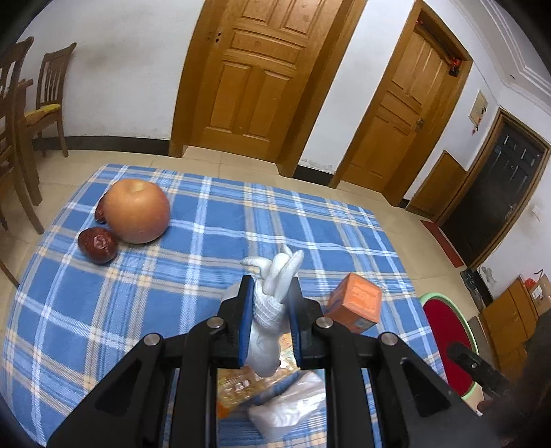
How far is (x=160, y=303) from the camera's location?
0.165m

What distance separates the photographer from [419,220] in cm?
211.9

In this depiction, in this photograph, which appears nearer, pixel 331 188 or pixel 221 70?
pixel 221 70

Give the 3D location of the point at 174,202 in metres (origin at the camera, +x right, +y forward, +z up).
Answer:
(-0.134, 0.263, 0.035)

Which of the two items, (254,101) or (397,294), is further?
(254,101)

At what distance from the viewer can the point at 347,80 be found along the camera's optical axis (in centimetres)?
115.0

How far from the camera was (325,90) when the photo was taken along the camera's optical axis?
1203 mm

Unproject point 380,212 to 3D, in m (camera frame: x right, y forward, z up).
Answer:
(1.016, 1.828, 0.148)

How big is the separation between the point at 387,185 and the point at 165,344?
253.6 centimetres

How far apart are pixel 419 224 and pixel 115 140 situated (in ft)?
10.086

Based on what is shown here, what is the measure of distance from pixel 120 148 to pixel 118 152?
38 millimetres

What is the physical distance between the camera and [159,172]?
302 millimetres

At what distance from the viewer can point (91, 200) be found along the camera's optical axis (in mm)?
212

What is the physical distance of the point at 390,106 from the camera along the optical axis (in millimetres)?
1481

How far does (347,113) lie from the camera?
134.0 cm

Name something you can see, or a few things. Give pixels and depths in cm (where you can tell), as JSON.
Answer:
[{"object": "large round orange-tan apple", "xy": [137, 211], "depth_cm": 17.0}, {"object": "plaid table", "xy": [137, 310], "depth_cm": 15.0}, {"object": "crumpled clear plastic bag", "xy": [292, 406]}, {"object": "white foam net", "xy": [268, 313]}, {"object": "orange cardboard box", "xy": [355, 302], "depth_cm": 18.0}]

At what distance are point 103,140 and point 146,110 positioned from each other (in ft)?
1.486

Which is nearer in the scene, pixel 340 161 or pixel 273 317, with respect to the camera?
pixel 273 317
